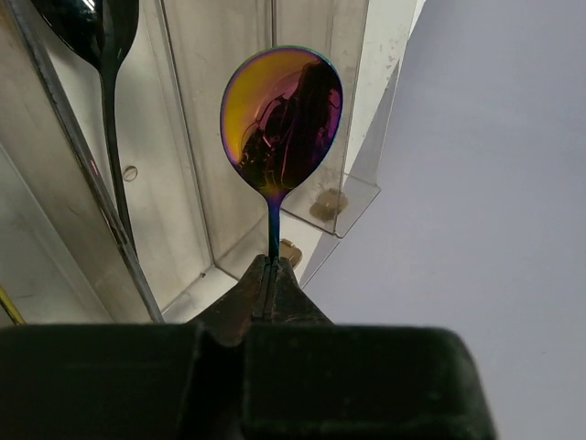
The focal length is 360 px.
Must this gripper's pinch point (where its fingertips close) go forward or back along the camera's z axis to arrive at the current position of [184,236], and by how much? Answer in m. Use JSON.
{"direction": "forward", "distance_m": 0.084}

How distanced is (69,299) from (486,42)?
0.533 m

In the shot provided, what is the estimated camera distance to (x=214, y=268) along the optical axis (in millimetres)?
274

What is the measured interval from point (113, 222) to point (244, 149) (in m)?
0.096

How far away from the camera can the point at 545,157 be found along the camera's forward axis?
42.7 centimetres

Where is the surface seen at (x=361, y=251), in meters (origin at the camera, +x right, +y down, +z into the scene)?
(0.106, 0.040, 0.508)

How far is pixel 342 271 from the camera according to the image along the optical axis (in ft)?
1.696

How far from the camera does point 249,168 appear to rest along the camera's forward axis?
4.87 inches

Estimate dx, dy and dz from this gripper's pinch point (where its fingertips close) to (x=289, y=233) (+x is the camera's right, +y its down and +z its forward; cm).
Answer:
(0.8, -0.8, 15.8)

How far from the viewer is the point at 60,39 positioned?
0.120m

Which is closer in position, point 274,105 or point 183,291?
point 274,105

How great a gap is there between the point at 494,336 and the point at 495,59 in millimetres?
348

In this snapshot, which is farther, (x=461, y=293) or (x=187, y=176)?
(x=461, y=293)

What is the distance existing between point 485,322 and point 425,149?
0.232 meters

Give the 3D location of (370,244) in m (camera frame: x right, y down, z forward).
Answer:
(0.118, 0.029, 0.504)

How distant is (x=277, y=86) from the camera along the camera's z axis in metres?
0.109

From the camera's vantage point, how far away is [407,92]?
1.605 ft

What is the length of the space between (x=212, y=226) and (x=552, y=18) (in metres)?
0.482

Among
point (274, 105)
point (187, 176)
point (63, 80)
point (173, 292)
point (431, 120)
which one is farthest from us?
point (431, 120)

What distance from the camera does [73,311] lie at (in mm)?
181

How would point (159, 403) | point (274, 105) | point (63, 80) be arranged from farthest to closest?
point (63, 80), point (274, 105), point (159, 403)

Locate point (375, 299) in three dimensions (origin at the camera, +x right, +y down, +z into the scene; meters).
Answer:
(0.124, 0.105, 0.496)

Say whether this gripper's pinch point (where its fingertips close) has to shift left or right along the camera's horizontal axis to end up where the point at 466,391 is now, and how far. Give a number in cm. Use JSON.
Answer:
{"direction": "right", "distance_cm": 2.1}

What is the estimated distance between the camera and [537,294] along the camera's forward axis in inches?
16.62

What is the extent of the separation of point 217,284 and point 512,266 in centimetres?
36.7

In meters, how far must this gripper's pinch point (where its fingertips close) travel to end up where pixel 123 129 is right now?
0.092

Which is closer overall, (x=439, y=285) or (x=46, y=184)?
(x=46, y=184)
